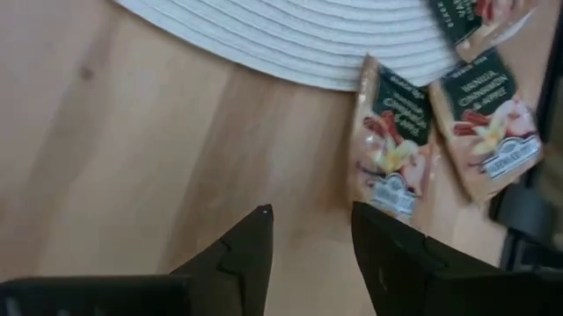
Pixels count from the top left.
> whats the distance gripper tips -> the tan tea sachet at pixel (481, 111)
Use cm. Use a full sentence.
The separation between the fingertips and the tan tea sachet at pixel (481, 111) measures 11.1 cm.
